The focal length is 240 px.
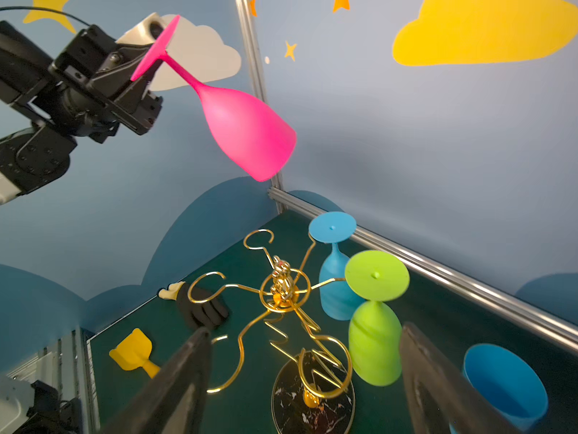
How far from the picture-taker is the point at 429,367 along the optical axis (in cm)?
7.6

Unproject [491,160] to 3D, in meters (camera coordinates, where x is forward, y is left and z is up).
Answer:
(0.425, -0.374, 0.099)

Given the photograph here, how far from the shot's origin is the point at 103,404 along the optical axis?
0.564 meters

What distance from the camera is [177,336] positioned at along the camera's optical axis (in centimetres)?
65.7

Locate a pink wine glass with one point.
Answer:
(247,127)

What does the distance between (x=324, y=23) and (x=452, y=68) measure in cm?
31.4

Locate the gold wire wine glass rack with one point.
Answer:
(281,297)

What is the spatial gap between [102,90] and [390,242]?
66.1 centimetres

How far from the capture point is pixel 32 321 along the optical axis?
679mm

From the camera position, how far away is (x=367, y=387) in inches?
19.24

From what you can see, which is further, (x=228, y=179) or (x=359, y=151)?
(x=228, y=179)

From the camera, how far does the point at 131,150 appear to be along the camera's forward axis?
67.6 centimetres

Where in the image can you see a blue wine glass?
(334, 293)

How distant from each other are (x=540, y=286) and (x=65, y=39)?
1096 millimetres

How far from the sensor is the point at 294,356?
0.270 feet

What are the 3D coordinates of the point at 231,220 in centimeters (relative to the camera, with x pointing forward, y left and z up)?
(96.0, 21.9, -0.8)

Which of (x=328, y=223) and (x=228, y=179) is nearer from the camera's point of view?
(x=328, y=223)

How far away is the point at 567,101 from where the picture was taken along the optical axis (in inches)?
12.67

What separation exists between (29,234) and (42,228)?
0.084ft

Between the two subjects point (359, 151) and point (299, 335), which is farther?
point (359, 151)
